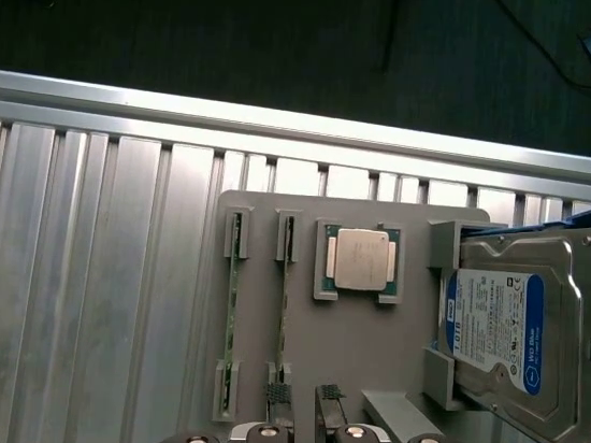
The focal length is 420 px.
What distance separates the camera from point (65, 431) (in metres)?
0.292

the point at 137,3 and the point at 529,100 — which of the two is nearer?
the point at 137,3

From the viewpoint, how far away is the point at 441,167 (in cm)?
33.7

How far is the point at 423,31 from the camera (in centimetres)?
127.1

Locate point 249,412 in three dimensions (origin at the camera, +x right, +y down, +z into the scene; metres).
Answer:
(-0.033, 0.137, 0.297)

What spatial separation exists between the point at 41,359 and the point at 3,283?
62mm

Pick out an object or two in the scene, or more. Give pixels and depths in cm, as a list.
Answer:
- grey holder (370, 327): 31.3 cm
- CPU (361, 260): 30.3 cm
- silver hard drive (521, 338): 21.7 cm

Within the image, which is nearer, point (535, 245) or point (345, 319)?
point (535, 245)

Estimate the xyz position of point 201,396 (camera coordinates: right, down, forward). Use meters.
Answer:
(-0.069, 0.128, 0.303)

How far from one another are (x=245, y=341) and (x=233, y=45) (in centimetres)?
107.3

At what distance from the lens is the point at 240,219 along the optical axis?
0.290m

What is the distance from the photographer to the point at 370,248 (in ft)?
0.996

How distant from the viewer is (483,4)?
130.5cm

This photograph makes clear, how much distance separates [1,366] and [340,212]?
0.270 meters

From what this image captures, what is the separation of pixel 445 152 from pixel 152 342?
26.7 cm

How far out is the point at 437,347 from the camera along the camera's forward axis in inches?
12.11

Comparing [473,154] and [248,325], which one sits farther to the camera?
[473,154]

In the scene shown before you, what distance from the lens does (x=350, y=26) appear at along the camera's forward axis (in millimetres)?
1243
